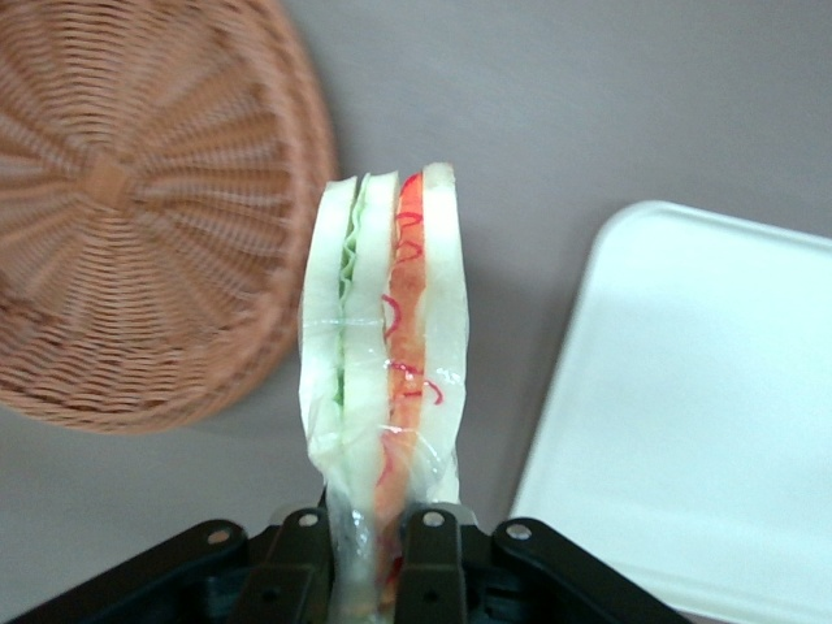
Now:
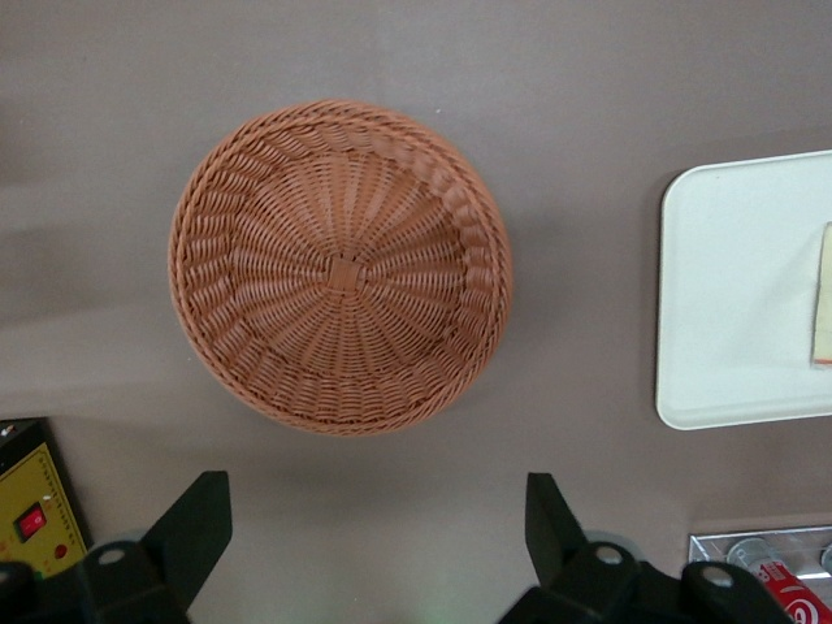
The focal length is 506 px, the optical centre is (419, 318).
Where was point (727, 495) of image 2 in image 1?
out of view
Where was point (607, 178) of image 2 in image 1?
[529, 176]
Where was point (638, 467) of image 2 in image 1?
hidden
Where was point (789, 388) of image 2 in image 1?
[694, 564]
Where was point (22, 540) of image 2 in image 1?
out of view
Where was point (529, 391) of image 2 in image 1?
hidden
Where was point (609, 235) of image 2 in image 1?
[508, 261]
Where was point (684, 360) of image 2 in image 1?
[563, 477]
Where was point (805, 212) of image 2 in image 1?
[789, 325]
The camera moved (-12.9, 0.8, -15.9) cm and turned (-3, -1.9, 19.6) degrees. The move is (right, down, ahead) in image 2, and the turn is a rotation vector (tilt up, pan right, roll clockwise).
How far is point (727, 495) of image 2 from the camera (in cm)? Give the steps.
Same point in image 1: out of view, so can't triangulate
Depth ≈ 55.9 cm
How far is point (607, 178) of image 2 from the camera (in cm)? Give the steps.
Same point in image 1: (529, 176)
Lens distortion: small
With the camera's turn undone = (529, 176) rotated by (3, 1.9, -19.6) degrees = (488, 114)
Parallax in x = 488 - 607 = -119 px
Pixels from centre = 488 - 419 = 69 px
Depth = (focal length * move right - pixels from centre * move ahead) / parallax = (506 * (-12.9) - 69 * (-15.9)) / (-119) = (-6527.4 - (-1097.1)) / (-119) = -5430.3 / (-119) = 45.6 cm
